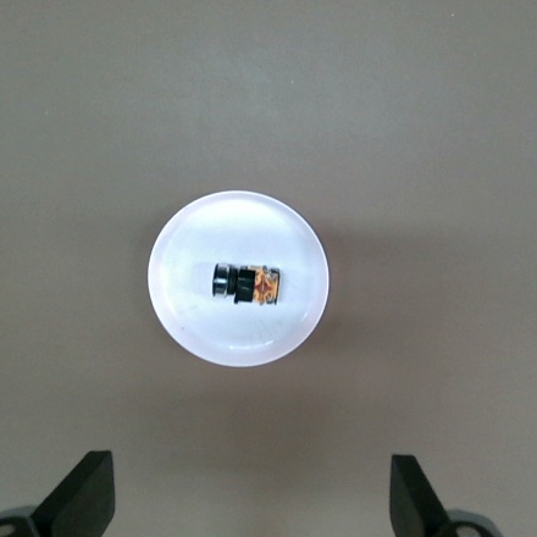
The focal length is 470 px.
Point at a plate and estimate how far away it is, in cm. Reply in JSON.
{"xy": [237, 228], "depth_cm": 48.5}
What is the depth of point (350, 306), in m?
0.510
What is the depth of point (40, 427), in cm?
54.5
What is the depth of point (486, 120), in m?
0.460
